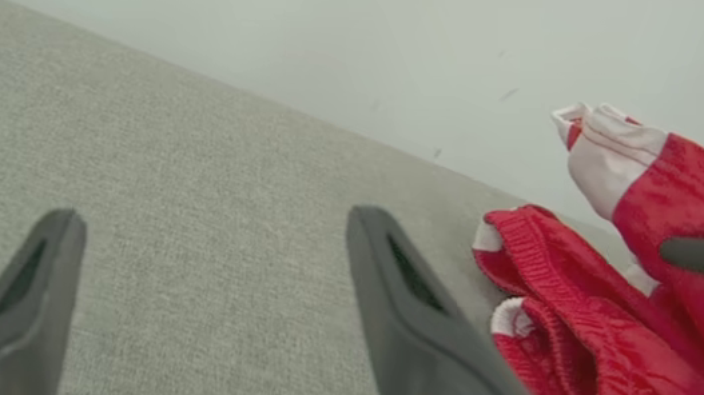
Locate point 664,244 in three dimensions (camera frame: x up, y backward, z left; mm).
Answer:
(-18, -279, -118)

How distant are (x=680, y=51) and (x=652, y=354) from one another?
551 millimetres

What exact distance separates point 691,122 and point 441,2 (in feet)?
1.01

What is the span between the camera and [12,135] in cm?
26.2

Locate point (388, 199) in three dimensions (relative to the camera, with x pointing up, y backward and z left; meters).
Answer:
(-0.001, -0.373, -0.020)

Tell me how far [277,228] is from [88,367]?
12.2 centimetres

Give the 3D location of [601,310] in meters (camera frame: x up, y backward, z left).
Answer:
(-0.046, -0.299, -0.102)

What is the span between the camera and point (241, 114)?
389 mm

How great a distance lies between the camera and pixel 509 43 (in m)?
0.70

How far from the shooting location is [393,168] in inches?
16.62

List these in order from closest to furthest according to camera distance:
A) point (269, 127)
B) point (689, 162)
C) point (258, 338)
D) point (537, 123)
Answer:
point (258, 338)
point (689, 162)
point (269, 127)
point (537, 123)

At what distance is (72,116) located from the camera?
29.4 centimetres

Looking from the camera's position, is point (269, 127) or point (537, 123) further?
point (537, 123)

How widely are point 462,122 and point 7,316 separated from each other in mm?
694

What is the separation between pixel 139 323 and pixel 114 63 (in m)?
0.22

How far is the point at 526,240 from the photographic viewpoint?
1.055ft

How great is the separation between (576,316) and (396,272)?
0.711ft

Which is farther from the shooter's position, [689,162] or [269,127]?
[269,127]

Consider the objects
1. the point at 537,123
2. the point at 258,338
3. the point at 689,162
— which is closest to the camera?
the point at 258,338

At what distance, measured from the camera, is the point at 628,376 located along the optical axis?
0.26 metres

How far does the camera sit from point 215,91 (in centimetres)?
40.1

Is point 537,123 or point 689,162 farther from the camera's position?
point 537,123

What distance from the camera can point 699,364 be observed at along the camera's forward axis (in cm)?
27.9
